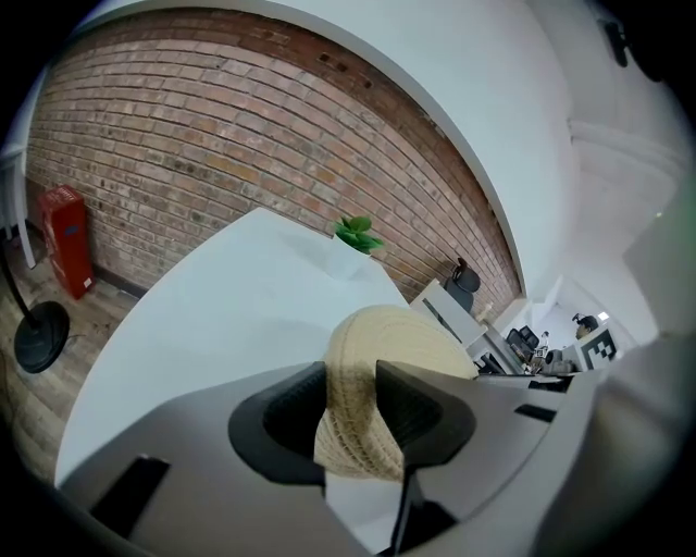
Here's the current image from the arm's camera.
Does the gap between the lens and the spot at pixel x=257, y=251 exceed 0.2m? Answer yes or no. yes
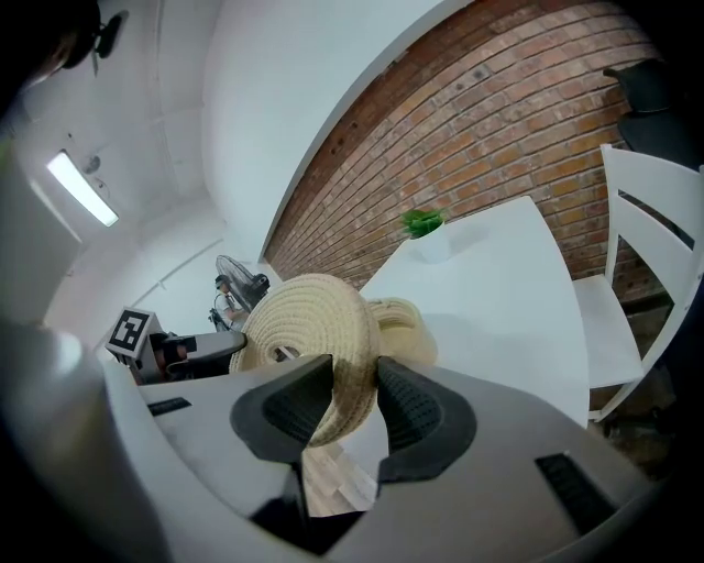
Does the gap between the lens and the spot at pixel x=496, y=305 exceed 0.33m? Answer yes or no. no
